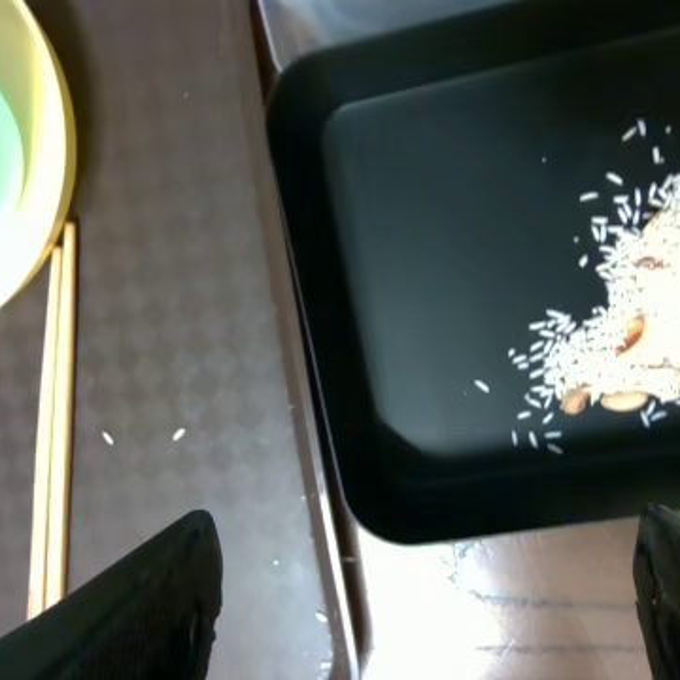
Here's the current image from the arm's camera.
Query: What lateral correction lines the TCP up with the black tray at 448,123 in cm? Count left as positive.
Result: -1.2
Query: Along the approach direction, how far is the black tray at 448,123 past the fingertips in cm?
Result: 19.2
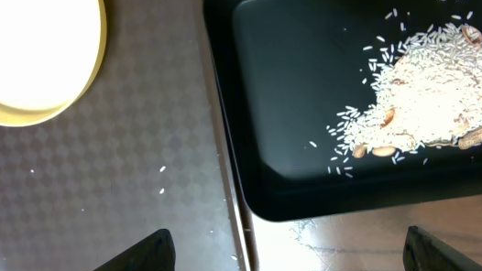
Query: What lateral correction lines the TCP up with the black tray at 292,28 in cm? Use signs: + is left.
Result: -0.7
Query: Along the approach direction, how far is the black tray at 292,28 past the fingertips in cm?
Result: 18.6
